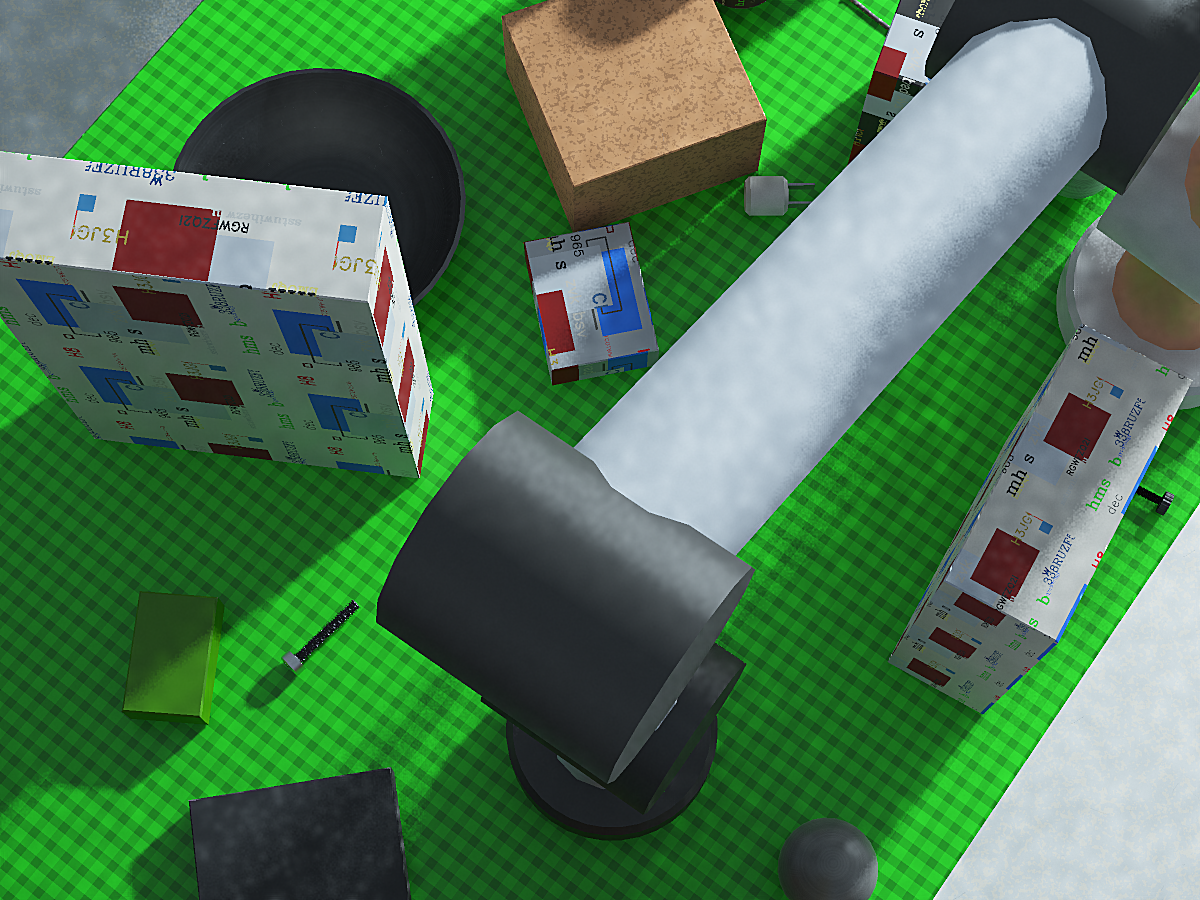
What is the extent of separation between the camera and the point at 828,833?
45.05 inches

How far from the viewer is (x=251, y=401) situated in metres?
1.15

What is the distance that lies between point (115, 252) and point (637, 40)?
16.23 inches

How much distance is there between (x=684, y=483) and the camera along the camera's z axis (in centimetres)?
72.3

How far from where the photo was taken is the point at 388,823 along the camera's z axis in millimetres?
1175

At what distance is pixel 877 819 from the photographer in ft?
3.93

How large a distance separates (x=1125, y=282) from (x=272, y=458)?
1.735ft

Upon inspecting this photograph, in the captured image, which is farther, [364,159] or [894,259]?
[364,159]

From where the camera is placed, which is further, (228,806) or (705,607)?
(228,806)

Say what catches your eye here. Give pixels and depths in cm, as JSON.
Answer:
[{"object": "block", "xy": [173, 658], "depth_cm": 119.9}, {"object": "charger", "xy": [771, 195], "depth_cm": 129.0}]

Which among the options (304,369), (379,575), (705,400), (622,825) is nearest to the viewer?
(705,400)

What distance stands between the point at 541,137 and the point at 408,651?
1.095 feet

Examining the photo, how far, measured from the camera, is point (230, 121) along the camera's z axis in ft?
4.23

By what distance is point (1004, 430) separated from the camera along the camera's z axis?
4.160 feet

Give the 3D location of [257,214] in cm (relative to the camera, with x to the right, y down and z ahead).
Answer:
(-16.5, -11.4, 98.7)

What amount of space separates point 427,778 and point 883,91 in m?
0.48

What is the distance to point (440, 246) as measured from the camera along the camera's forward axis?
1.27 m

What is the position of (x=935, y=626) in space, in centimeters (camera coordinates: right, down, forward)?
(18.1, 9.5, 110.5)
